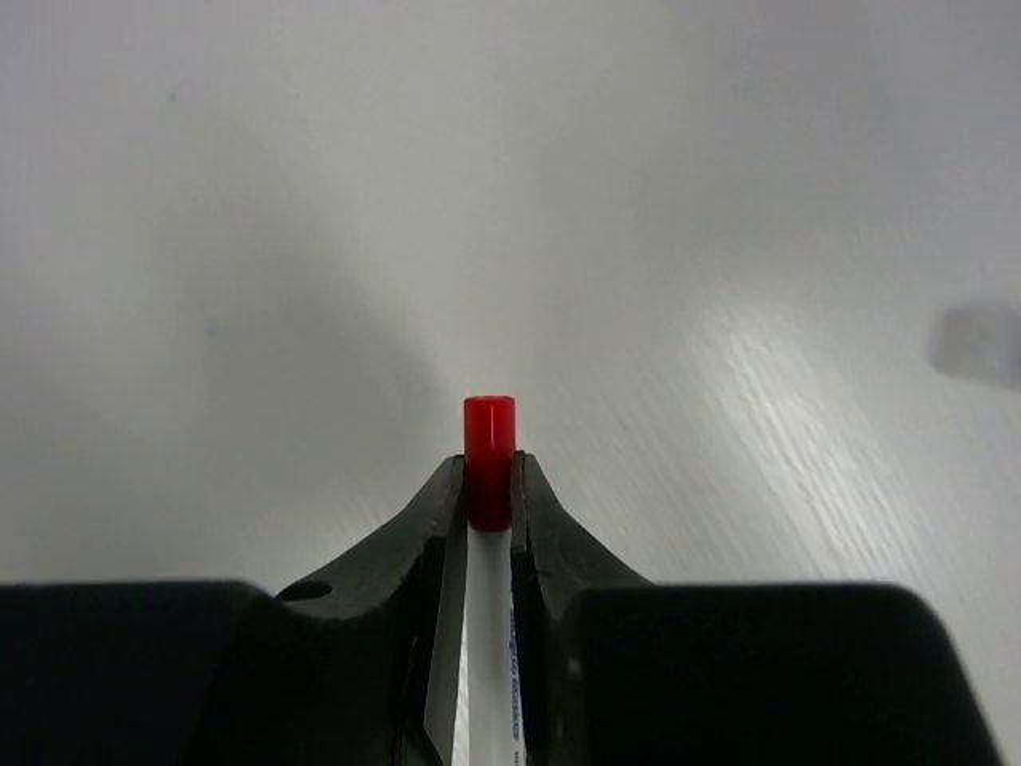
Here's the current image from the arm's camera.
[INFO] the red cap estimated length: 3 centimeters
